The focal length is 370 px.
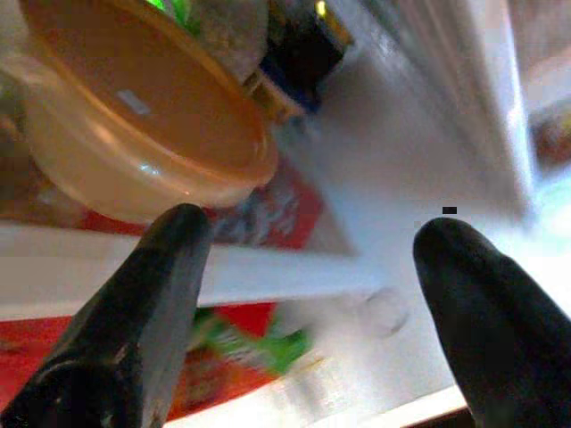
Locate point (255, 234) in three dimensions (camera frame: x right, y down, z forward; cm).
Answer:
(-3.1, 2.0, 34.7)

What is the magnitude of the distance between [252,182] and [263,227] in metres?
0.175

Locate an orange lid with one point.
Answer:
(146,134)

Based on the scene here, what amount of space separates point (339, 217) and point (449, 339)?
35.8 cm

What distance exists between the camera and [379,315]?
414 millimetres

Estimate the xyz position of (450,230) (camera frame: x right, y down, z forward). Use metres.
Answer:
(0.040, 0.004, 0.090)

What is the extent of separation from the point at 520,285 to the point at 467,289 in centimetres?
1.0

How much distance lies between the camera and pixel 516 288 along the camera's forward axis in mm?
67

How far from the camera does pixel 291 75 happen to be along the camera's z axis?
1.477ft

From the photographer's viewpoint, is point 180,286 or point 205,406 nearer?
point 180,286

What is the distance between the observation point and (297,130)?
474 mm

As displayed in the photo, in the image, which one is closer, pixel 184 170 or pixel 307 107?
pixel 184 170

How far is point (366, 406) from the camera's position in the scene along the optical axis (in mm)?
424

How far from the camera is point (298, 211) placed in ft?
1.364

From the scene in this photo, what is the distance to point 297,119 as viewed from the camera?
46.7 centimetres

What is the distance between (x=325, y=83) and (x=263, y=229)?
228 millimetres

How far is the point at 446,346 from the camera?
0.282ft

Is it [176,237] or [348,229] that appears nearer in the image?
[176,237]
